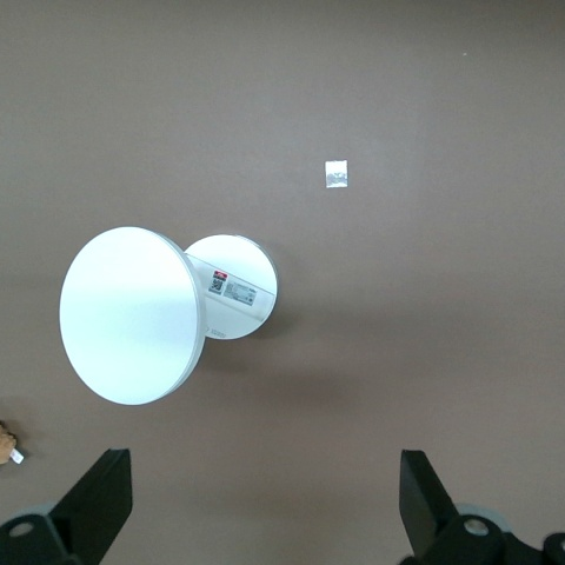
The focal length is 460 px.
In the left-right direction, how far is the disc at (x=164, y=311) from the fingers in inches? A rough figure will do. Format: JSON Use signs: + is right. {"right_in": -3}
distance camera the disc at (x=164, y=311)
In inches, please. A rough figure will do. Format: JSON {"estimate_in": 11}
